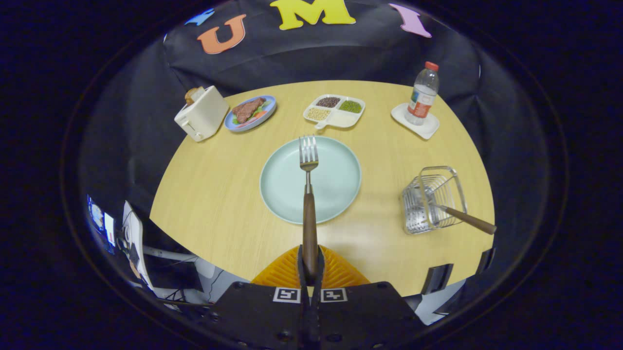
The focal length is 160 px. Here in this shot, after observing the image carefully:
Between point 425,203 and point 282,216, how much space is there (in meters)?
0.239

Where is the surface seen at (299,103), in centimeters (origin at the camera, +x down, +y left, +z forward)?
(-31.2, 5.8, 49.8)

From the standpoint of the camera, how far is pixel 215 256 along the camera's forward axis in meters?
0.257

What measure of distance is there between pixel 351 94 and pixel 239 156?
17.88 inches

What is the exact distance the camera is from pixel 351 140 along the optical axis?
1.217 feet

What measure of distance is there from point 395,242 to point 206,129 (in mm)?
658

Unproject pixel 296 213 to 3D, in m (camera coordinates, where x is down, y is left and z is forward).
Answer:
(0.074, 0.036, 0.291)

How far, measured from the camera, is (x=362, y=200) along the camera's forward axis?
293 mm

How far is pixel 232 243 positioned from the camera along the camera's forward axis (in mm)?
274

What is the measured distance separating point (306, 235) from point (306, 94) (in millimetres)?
589

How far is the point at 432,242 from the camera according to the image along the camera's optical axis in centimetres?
21.8

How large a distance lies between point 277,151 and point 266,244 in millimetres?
230

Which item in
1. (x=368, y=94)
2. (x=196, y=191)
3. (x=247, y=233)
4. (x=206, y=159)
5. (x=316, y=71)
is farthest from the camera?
(x=316, y=71)

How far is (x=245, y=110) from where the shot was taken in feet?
1.541

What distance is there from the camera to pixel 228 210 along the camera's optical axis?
318mm

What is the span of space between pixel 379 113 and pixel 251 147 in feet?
1.309

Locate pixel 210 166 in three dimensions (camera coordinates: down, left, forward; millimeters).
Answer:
(-47, 325, 402)

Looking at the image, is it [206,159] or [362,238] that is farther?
[206,159]

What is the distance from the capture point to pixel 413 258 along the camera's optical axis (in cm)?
21.3

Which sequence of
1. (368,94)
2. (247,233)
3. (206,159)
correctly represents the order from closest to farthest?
(247,233)
(206,159)
(368,94)

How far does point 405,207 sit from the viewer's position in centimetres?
25.2
